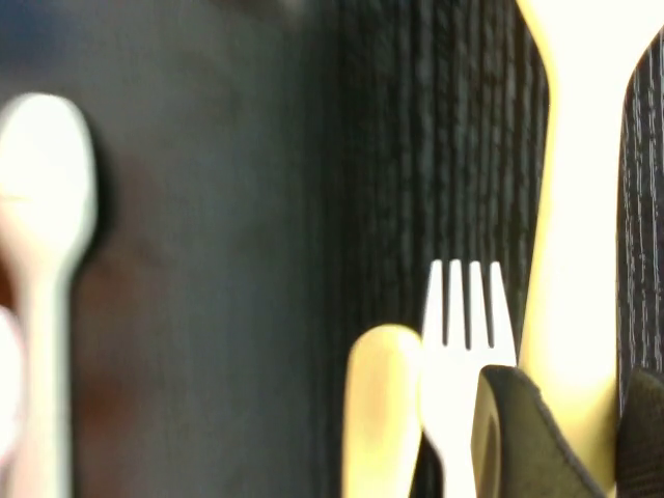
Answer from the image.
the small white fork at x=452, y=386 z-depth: 8 in.
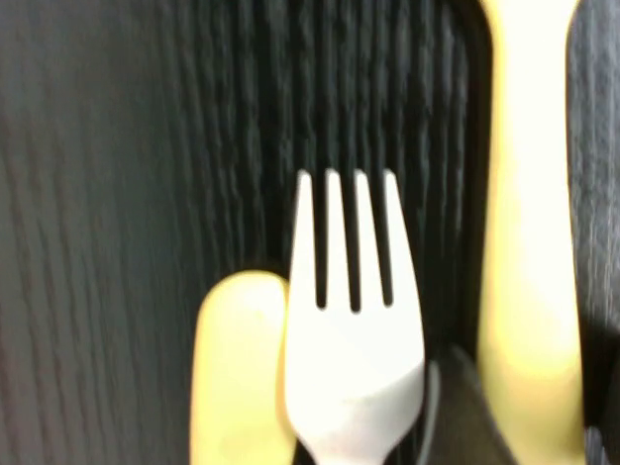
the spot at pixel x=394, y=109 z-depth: 4 in.
